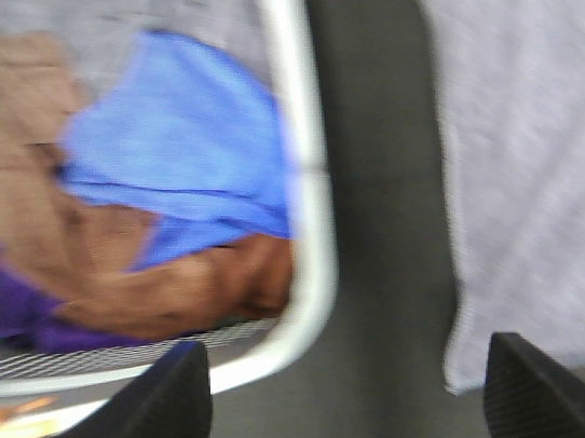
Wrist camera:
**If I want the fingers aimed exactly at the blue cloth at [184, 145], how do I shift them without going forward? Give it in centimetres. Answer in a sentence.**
To line the gripper up with the blue cloth at [184, 145], it should move 10.5cm to the left and 0.0cm up.

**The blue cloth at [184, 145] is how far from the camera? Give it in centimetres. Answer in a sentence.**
The blue cloth at [184, 145] is at a depth of 36.7cm.

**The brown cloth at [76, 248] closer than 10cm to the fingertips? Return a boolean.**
false

